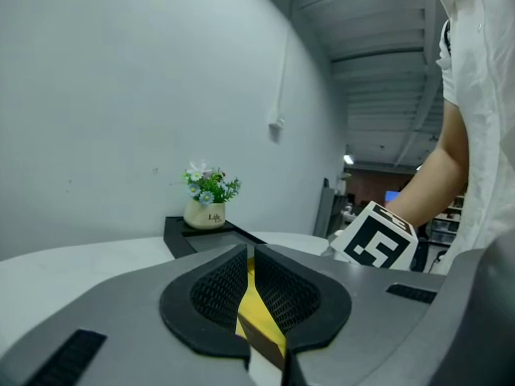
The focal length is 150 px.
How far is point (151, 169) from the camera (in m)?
0.41
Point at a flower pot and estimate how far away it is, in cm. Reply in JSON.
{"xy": [201, 217], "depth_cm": 39.5}
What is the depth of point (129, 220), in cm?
37.5
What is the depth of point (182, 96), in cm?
45.2
